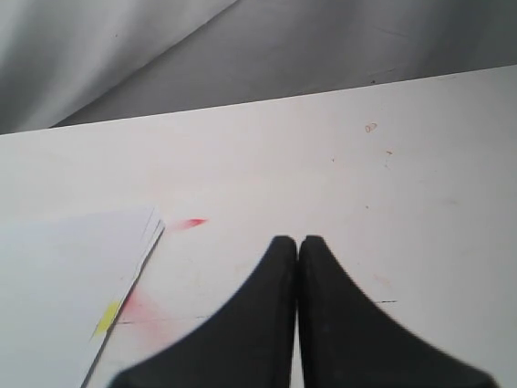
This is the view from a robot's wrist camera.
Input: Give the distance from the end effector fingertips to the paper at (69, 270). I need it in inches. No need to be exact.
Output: approximately 15 inches
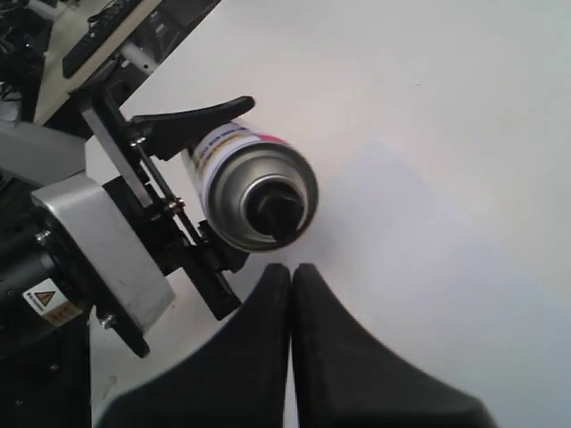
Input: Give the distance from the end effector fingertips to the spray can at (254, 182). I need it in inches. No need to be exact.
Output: approximately 4 inches
